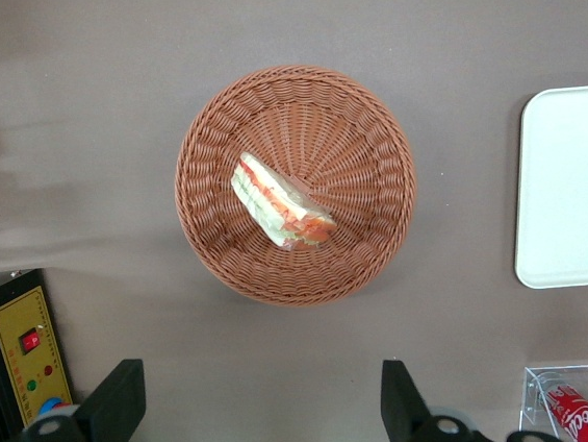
- sandwich (x, y): 282,202
- distance from camera to the point at 135,227: 0.56 m
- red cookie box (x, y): No red cookie box in this image
